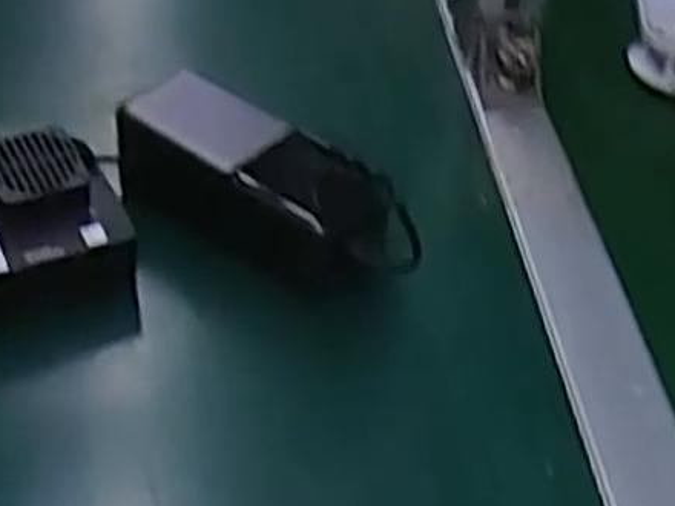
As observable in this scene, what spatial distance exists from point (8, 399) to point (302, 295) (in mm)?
135

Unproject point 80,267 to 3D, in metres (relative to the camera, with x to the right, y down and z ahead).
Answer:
(-0.111, 0.006, 0.517)

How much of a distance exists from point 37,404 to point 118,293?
0.194 feet

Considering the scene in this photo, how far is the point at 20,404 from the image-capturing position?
50.5 centimetres

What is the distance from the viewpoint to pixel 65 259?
0.51 meters

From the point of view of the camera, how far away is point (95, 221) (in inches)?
20.48

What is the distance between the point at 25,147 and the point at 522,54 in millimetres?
275

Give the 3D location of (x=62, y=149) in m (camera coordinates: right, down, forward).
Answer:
(-0.121, -0.045, 0.526)

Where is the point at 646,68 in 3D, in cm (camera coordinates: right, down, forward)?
(17.9, -10.7, 70.4)

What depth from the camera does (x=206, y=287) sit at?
0.55m

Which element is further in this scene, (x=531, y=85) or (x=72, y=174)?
(x=531, y=85)

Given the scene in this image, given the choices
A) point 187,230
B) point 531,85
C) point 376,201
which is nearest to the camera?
point 376,201

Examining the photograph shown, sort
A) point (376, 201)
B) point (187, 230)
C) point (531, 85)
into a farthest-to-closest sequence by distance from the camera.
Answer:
point (531, 85), point (187, 230), point (376, 201)

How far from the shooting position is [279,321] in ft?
1.77

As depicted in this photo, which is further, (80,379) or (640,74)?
(640,74)

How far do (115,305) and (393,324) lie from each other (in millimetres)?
123

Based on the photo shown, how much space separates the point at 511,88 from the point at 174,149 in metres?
0.23

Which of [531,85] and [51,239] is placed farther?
[531,85]

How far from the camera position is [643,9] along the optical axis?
722 mm

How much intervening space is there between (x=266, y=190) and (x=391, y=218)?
58 mm

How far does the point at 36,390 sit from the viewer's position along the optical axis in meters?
0.51

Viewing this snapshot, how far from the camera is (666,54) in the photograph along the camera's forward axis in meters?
0.69

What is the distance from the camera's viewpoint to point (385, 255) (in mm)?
510
